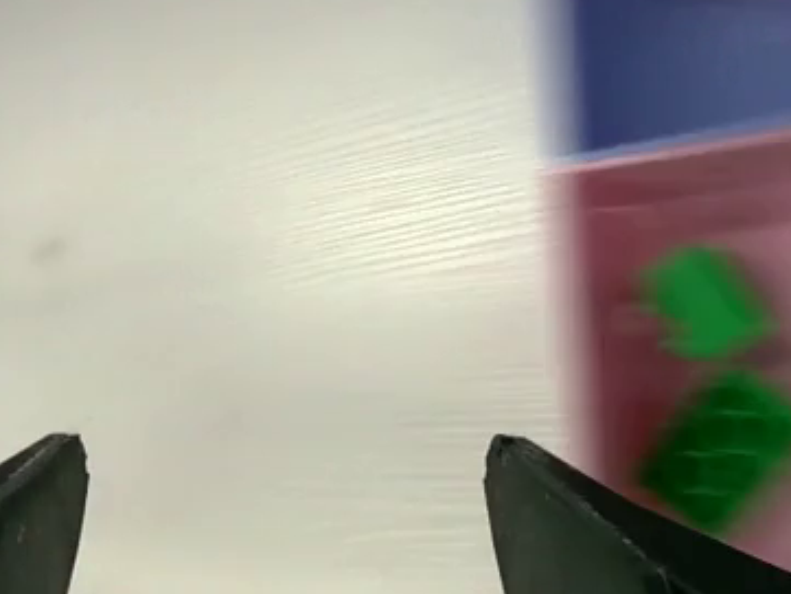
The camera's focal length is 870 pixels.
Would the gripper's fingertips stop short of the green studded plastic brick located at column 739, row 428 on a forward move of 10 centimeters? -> no
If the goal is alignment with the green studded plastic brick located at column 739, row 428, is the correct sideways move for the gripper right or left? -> right
